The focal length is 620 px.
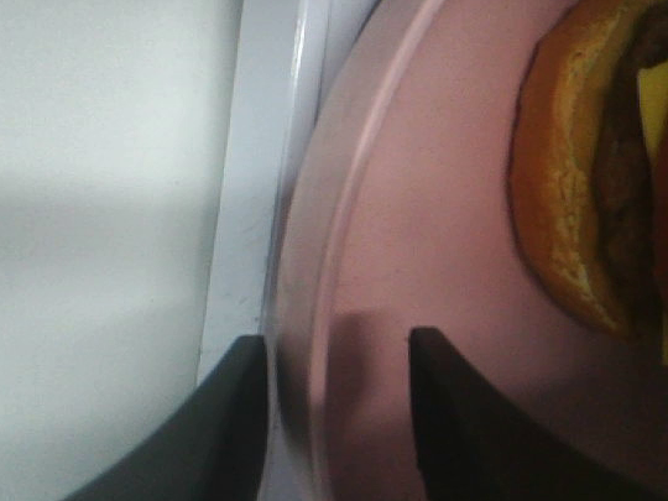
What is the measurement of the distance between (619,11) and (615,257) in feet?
0.194

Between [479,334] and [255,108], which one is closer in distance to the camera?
[255,108]

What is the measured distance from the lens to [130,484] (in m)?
0.069

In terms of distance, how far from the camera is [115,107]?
6.10 inches

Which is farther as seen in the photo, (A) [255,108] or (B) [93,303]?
(B) [93,303]

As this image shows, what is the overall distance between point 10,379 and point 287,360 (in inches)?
3.25

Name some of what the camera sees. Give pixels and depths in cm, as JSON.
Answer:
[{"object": "burger", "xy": [604, 161], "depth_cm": 14.6}]

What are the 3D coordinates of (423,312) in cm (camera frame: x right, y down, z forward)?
(2.3, 1.6, 16.2)

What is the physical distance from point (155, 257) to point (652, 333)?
13.6cm

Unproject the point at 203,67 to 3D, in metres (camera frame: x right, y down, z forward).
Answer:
(-0.036, -0.050, 0.166)

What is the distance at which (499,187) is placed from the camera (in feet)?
0.551

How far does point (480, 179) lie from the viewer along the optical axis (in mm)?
163

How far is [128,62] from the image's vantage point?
154 mm

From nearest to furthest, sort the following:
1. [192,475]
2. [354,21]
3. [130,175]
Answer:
[192,475] → [354,21] → [130,175]

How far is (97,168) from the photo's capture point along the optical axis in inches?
6.13

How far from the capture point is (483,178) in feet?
0.537

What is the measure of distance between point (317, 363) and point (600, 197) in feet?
0.282

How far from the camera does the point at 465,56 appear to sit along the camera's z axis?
0.147 m
